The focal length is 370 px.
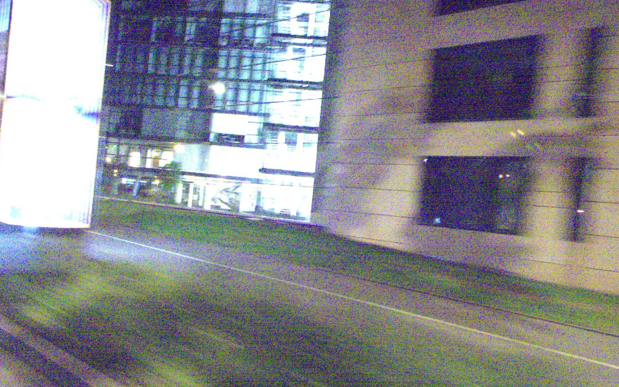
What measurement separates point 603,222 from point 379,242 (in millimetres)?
6152

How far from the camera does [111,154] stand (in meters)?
42.9

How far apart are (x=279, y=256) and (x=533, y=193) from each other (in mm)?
7554

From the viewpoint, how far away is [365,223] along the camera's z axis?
13.4 meters

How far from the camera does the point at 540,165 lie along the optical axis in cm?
1094

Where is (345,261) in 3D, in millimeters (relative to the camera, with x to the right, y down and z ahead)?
(844, 1537, 8649)

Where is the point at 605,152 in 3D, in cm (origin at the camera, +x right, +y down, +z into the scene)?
(786, -104, 1026)

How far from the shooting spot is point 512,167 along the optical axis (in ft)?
38.6

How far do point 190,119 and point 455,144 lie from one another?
3491cm

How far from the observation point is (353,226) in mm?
13595

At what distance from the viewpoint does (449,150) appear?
40.1ft

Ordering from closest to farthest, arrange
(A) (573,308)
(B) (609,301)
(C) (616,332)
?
(C) (616,332), (A) (573,308), (B) (609,301)

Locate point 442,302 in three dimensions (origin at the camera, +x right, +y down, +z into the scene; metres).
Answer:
(2.42, 1.90, 6.76)

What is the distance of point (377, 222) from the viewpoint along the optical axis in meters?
13.2

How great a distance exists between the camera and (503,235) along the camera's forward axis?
11.2 m

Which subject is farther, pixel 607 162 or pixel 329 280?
pixel 607 162

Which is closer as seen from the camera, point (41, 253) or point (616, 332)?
point (41, 253)

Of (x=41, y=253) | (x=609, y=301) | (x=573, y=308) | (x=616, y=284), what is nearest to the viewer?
(x=41, y=253)

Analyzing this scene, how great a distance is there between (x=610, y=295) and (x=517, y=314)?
12.8ft

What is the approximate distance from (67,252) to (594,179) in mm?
12349

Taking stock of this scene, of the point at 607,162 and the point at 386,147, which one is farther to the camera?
the point at 386,147

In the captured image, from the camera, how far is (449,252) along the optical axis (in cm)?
1190

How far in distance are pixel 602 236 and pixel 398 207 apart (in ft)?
17.9
